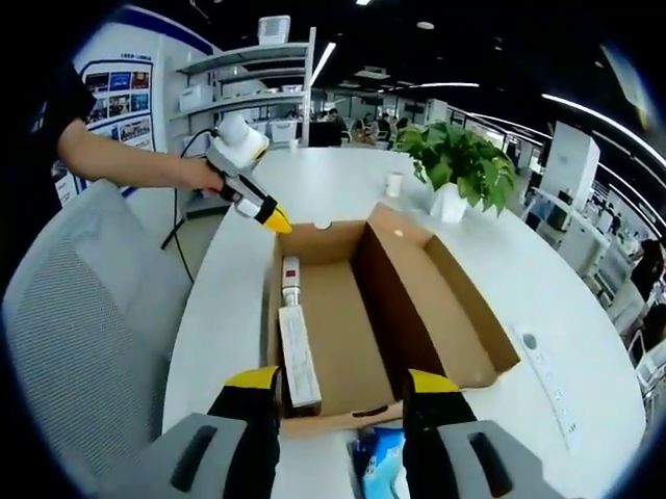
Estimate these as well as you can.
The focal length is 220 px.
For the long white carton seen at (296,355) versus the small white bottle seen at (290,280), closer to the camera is the long white carton.
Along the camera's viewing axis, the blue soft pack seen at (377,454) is 14.7 centimetres out.
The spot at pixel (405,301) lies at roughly 24.8 centimetres from the camera.
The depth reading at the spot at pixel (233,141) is 22.5 centimetres.
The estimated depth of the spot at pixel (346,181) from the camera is 82.0 centimetres.
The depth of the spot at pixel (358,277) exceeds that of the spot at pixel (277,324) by 15.5 centimetres.
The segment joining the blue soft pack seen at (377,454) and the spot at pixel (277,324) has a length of 17.3 centimetres.
